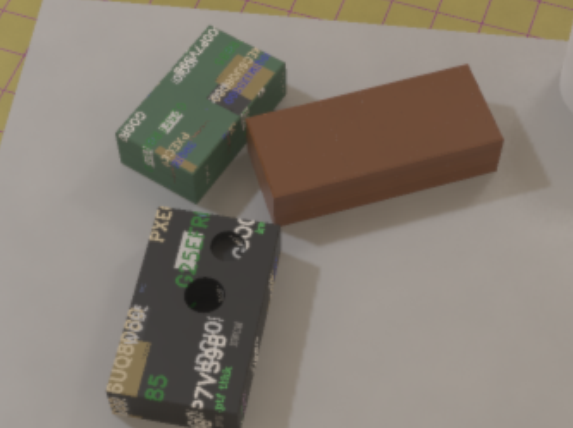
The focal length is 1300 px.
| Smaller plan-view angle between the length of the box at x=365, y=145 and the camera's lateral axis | 17 degrees |
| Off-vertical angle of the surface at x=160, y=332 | 90 degrees |
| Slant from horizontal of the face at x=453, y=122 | 0 degrees |
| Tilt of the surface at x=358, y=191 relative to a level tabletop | 90 degrees |
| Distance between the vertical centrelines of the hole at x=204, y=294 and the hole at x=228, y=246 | 1 inch |
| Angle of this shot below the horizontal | 57 degrees |
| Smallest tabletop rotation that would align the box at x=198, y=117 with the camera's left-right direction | 57 degrees |
